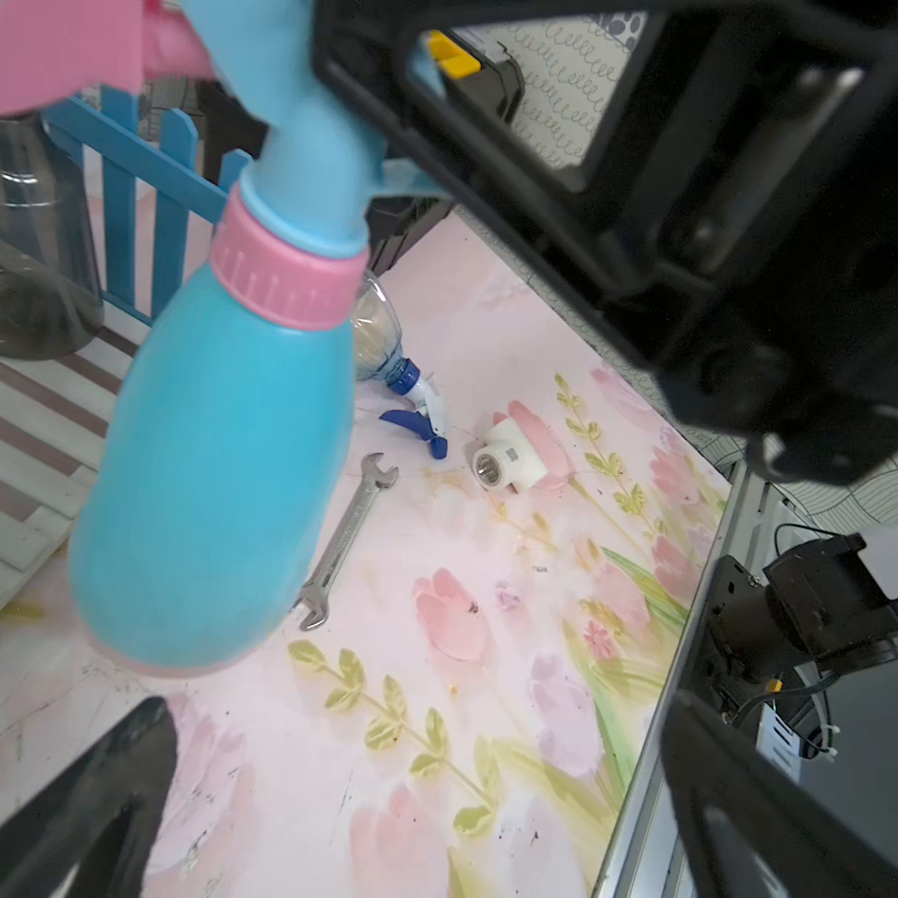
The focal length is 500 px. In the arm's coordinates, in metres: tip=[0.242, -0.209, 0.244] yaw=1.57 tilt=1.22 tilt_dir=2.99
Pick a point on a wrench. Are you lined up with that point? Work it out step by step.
Wrench: pixel (379, 478)
Going straight down, the gripper lands at: (250, 841)
Error right in the picture ≈ 0.056 m
Error up in the picture ≈ 0.226 m
Picture right, in the arm's axes = (cos(yaw), sin(yaw)) = (cos(1.57), sin(1.57)) = (0.001, 1.000)
Picture up, in the arm's axes = (-sin(yaw), cos(yaw)) = (-1.000, 0.001)
Move = error right × picture right + error up × picture up = 0.056 × (0.001, 1.000) + 0.226 × (-1.000, 0.001) = (-0.226, 0.056) m
New position = tip + move = (0.242, -0.209) + (-0.226, 0.056) = (0.016, -0.153) m
Distance to move = √((-0.226)² + 0.056²) = 0.233 m
Lined up (within 0.02 m)? 0.233 ≥ 0.02, so no
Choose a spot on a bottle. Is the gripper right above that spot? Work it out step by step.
Bottle: pixel (1, 179)
Going straight down, the gripper lands at: (250, 841)
Error right in the picture ≈ -0.190 m
Error up in the picture ≈ 0.231 m
Picture right, in the arm's axes = (cos(yaw), sin(yaw)) = (cos(1.57), sin(1.57)) = (0.001, 1.000)
Picture up, in the arm's axes = (-sin(yaw), cos(yaw)) = (-1.000, 0.001)
Move = error right × picture right + error up × picture up = -0.190 × (0.001, 1.000) + 0.231 × (-1.000, 0.001) = (-0.231, -0.190) m
New position = tip + move = (0.242, -0.209) + (-0.231, -0.190) = (0.011, -0.399) m
Distance to move = √((-0.231)² + (-0.190)²) = 0.299 m
Lined up (within 0.02 m)? 0.299 ≥ 0.02, so no
